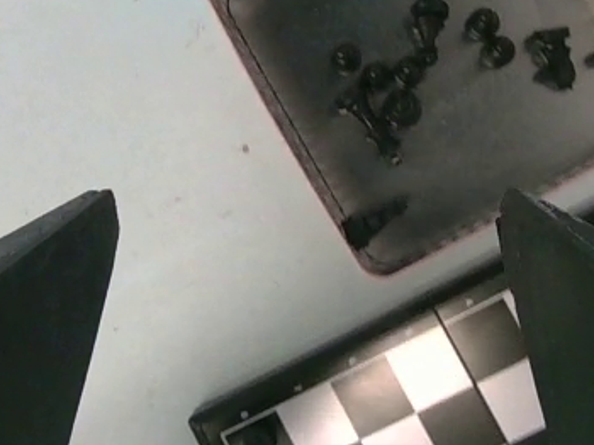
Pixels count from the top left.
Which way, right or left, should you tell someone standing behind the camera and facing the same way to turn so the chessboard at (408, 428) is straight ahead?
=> Right.
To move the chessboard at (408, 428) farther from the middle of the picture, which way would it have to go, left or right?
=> Right.
